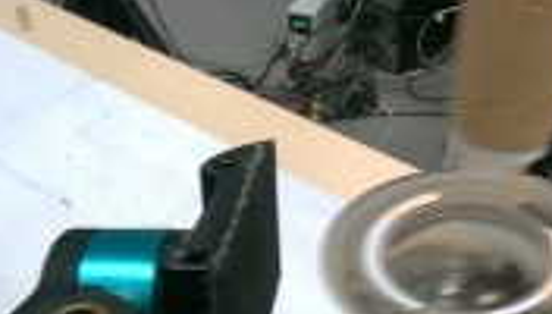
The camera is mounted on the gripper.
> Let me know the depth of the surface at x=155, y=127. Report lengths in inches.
About 23.7 inches.
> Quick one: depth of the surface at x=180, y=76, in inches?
About 26.7 inches from the camera.
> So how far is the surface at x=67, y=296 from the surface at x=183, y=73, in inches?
That's roughly 24.5 inches.
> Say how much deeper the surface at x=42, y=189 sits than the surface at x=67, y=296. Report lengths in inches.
The surface at x=42, y=189 sits 18.5 inches further back.
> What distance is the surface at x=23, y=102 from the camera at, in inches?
25.3 inches or so.
